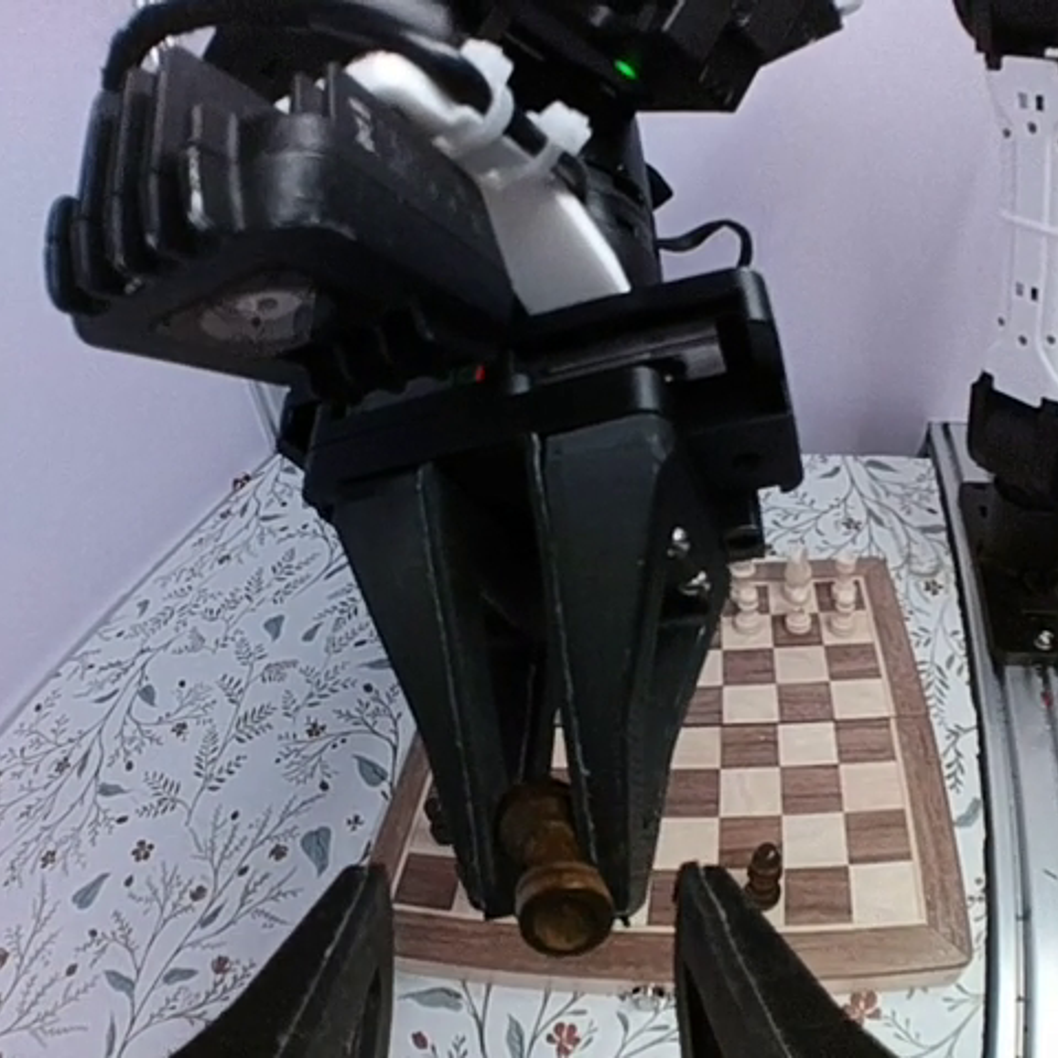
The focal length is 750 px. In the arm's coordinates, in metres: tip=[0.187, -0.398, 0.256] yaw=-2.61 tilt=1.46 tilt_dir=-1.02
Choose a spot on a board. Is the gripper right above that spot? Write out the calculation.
Board: pixel (805, 750)
Where the gripper would land: (533, 898)
Offset right in the image ≈ 0.103 m
Offset up in the image ≈ 0.189 m
Image right, in the arm's axes = (cos(yaw), sin(yaw)) = (cos(-2.61), sin(-2.61)) = (-0.862, -0.507)
Image up, in the arm's axes = (-sin(yaw), cos(yaw)) = (0.507, -0.862)
Move = offset right · image right + offset up · image up = 0.103 · (-0.862, -0.507) + 0.189 · (0.507, -0.862) = (0.007, -0.215) m
Target = tip + move = (0.187, -0.398) + (0.007, -0.215) = (0.194, -0.613) m
Length of the move = √(0.007² + (-0.215)²) = 0.215 m
Lined up (within 0.02 m)? 0.215 ≥ 0.02, so no
